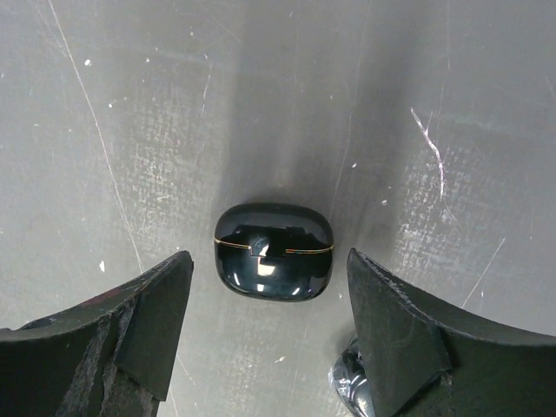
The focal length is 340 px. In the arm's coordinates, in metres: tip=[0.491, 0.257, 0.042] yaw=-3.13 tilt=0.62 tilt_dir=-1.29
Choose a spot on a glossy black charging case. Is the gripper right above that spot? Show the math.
Glossy black charging case: pixel (273, 248)
Going straight down, the gripper lands at: (269, 257)
Offset right in the image ≈ 0.001 m
Offset up in the image ≈ 0.005 m
Image right, in the arm's axes = (cos(yaw), sin(yaw)) = (cos(-3.13), sin(-3.13)) = (-1.000, -0.012)
Image up, in the arm's axes = (-sin(yaw), cos(yaw)) = (0.012, -1.000)
Move = offset right * image right + offset up * image up = 0.001 * (-1.000, -0.012) + 0.005 * (0.012, -1.000) = (-0.001, -0.005) m
Target = tip + move = (0.491, 0.257) + (-0.001, -0.005) = (0.490, 0.252) m
Distance to move = sqrt((-0.001)^2 + (-0.005)^2) = 0.005 m
Lined up (within 0.02 m)? 0.005 < 0.02, so yes
